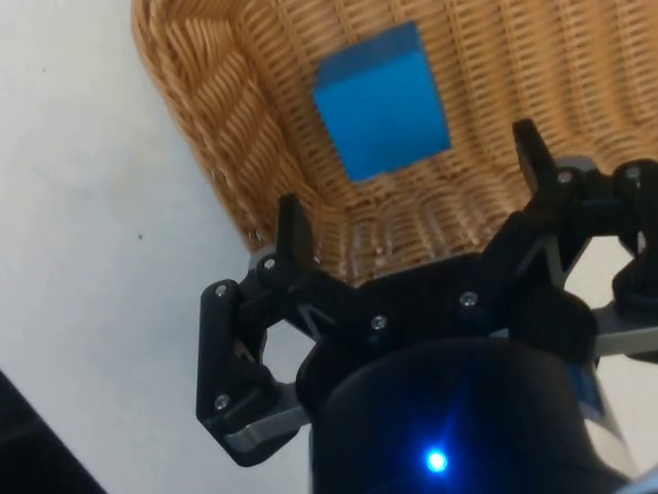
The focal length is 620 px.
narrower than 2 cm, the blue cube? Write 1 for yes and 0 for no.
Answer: 0
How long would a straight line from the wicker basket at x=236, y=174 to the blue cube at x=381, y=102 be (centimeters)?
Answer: about 8.3 cm
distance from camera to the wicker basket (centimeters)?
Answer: about 30.9 cm
